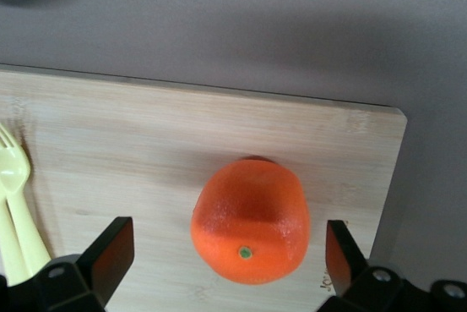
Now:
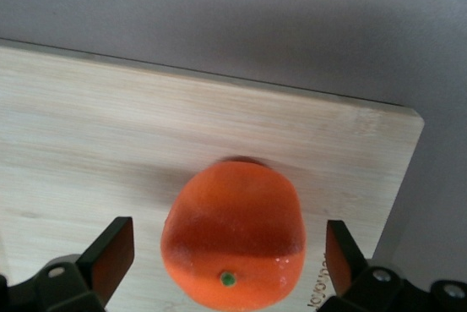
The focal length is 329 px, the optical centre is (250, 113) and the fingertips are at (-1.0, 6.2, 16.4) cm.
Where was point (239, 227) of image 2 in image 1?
[252, 211]
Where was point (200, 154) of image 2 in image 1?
[220, 155]
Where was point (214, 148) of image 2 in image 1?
[231, 149]
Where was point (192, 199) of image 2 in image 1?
[214, 192]
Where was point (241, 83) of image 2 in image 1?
[249, 94]
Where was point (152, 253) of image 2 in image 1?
[183, 242]
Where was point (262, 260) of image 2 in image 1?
[271, 237]
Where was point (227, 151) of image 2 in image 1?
[242, 152]
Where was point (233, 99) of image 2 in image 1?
[244, 108]
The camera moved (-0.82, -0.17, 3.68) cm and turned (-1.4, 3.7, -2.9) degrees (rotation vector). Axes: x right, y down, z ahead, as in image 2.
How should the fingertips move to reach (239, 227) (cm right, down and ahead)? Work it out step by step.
Match in image 1: (252, 211)
Lens distortion: small
Without the rotation = (252, 211) rotated by (1.4, -3.7, 2.9) degrees = (226, 202)
Shift in y = 202 - 227 = -25 px
Pixels from centre = 202 - 113 = 89 px
Depth = (focal length × move down - pixels from centre × move ahead) / shift = (329 × (-0.17) - 89 × 3.68) / (-25) = (-55.93 - 327.52) / (-25) = -383.45 / (-25) = 15.3 cm
Right of the camera = (x - centre x) × depth / focal length = (239 - 250) × 15.3 / 329 = -0.5 cm
Down from the camera = (y - centre y) × depth / focal length = (227 - 113) × 15.3 / 329 = 5.3 cm
From the fingertips = (right, down, depth) - fingertips = (-0.5, 5.3, 15.3) - (-1.0, 6.2, 16.4) = (0.5, -0.9, -1.1) cm
Would the fingertips close on that exact spot? yes
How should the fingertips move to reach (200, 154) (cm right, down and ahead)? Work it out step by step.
Match in image 1: (220, 155)
Lens distortion: small
Without the rotation = (220, 155) rotated by (1.4, -3.7, 2.9) degrees = (197, 145)
Shift in y = 145 - 154 = -9 px, too small to triangulate
Depth by eye ≈ 18.8 cm
Right of the camera = (x - centre x) × depth / focal length = (200 - 250) × 18.8 / 329 = -2.9 cm
Down from the camera = (y - centre y) × depth / focal length = (154 - 113) × 18.8 / 329 = 2.3 cm
From the fingertips = (right, down, depth) - fingertips = (-2.9, 2.3, 18.8) - (-1.0, 6.2, 16.4) = (-1.9, -3.9, 2.4) cm
Would the fingertips close on that exact spot? no
